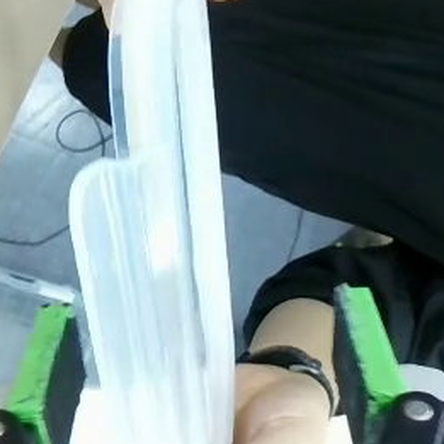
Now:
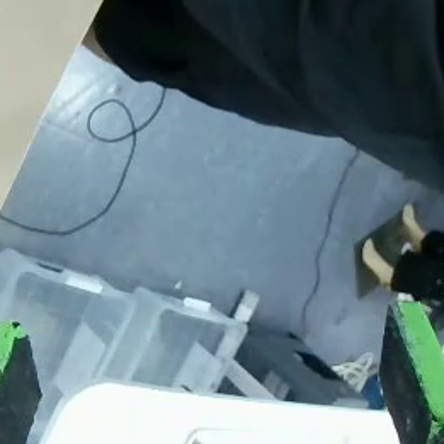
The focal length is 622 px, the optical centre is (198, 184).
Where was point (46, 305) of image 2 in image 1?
[20, 315]
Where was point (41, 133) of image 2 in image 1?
[11, 144]
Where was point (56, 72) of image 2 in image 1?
[24, 83]
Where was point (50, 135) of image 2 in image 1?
[19, 146]
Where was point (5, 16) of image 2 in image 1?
out of view
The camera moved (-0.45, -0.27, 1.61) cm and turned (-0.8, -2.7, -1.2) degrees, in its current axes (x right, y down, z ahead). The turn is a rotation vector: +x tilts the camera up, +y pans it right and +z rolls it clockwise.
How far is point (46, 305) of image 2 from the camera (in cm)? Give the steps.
In image 1: (20, 315)
Lens distortion: too large to triangulate
Estimated depth ~ 159.3 cm
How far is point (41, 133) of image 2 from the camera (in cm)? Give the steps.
In image 1: (11, 144)
Lens distortion: too large to triangulate
Estimated depth ~ 149.8 cm
